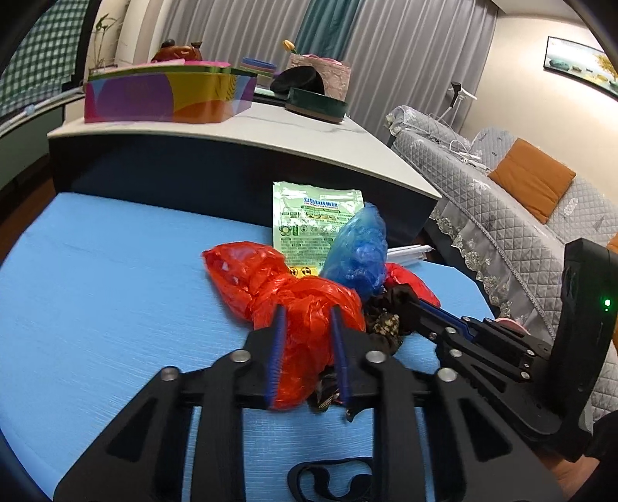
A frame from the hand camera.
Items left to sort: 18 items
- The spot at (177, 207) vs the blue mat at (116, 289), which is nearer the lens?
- I'd say the blue mat at (116, 289).
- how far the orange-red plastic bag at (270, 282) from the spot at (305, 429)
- I get 106 millimetres.
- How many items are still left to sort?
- There are 18 items left to sort.
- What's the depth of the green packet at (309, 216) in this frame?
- About 227 millimetres.
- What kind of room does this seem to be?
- A living room
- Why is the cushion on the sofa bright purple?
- The cushion on the sofa is actually orange-brown, not purple.
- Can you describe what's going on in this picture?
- A black gripper reaches over a blue surface holding crumpled red and blue plastic, a green and white packet and a dark brown crumpled item. Behind it is a white-topped unit with a colourful box and other containers. A quilted grey sofa with an orange-brown cushion stands to the right, and grey and teal curtains hang at the back.
